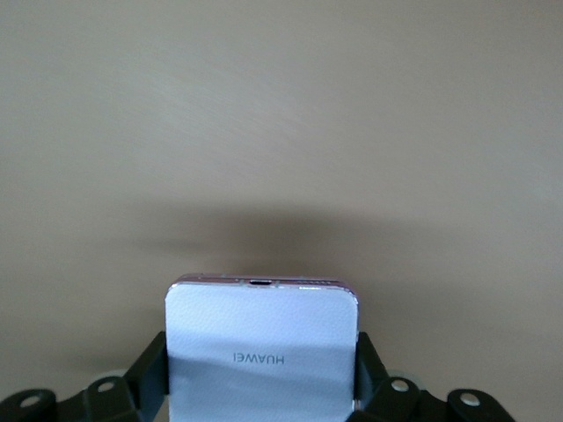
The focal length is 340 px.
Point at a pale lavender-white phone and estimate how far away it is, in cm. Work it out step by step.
Location: (260, 347)
Endpoints: (167, 348), (354, 348)
Span in pixels = 354 - 167 = 187 px
Actual span: about 7.0 cm
Depth = focal length * actual span / span in pixels = 340 * 7.0 / 187 = 12.7 cm
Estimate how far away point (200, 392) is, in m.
0.127
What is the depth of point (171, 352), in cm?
12.7
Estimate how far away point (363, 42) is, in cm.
20.3
